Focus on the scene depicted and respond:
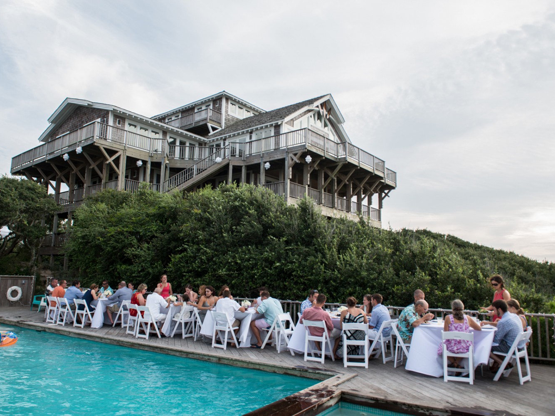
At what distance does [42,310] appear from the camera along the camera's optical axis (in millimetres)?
16206

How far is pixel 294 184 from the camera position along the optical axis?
2207cm

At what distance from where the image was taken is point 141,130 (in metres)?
27.8

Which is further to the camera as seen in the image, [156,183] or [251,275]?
[156,183]

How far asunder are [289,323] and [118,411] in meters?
4.81

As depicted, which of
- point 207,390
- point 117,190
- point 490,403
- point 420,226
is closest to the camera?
point 490,403

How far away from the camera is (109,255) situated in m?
16.7

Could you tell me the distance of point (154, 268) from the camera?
15.2 metres

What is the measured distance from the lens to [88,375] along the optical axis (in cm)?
699

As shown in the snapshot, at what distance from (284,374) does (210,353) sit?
1.84 meters

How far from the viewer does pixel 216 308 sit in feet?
29.6

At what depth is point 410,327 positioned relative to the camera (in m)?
7.06

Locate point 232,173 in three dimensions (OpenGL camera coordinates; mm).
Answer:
(-2767, 2110, -24478)

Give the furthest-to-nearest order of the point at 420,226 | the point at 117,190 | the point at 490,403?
the point at 420,226
the point at 117,190
the point at 490,403

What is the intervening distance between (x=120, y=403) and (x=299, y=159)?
1794 cm

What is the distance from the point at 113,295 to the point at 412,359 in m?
8.49

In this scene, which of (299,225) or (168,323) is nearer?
(168,323)

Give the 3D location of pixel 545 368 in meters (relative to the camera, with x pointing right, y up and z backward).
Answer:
(4.79, -2.87, -7.29)

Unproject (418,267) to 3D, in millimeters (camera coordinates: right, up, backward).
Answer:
(3834, -1605, -11022)

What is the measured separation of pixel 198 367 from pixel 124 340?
109 inches

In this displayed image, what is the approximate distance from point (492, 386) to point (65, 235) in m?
24.9

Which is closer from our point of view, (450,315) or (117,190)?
(450,315)

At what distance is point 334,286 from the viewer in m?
11.5
